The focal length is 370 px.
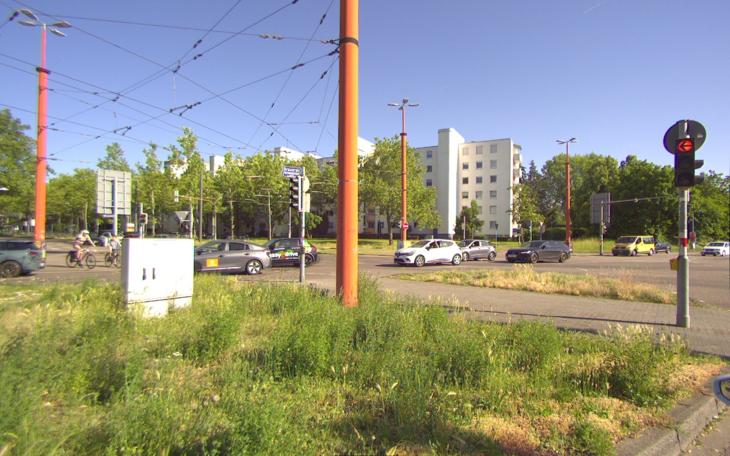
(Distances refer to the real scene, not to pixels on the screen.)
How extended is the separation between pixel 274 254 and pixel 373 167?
40.4 metres

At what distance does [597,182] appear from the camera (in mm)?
76218

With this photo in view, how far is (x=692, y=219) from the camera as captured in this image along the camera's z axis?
6038 cm

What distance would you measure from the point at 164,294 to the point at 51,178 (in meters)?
83.1

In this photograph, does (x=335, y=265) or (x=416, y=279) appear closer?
(x=335, y=265)

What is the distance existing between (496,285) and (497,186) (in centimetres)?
6296

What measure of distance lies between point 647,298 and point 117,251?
11.6m

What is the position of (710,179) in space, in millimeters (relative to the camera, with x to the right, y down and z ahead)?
(62527, -8983, 68393)

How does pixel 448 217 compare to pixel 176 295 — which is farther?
pixel 448 217

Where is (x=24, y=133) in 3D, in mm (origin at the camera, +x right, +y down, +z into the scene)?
(-52580, -14354, 57263)

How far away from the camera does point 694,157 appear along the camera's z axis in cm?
662

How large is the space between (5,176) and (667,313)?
7654cm

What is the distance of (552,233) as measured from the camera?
64.6 m

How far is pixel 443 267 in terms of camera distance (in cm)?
1695

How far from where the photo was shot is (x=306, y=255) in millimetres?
20587

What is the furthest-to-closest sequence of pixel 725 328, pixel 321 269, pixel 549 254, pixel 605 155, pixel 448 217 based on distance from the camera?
pixel 605 155
pixel 448 217
pixel 549 254
pixel 321 269
pixel 725 328

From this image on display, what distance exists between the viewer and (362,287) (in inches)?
271

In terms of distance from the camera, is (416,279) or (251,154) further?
(251,154)

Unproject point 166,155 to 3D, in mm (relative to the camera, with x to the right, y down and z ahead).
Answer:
(-24159, -8694, 45006)

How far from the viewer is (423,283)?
1177cm

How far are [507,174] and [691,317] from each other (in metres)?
66.5

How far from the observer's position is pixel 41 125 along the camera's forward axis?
20056 millimetres

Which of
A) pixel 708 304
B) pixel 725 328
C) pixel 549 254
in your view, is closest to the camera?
pixel 725 328
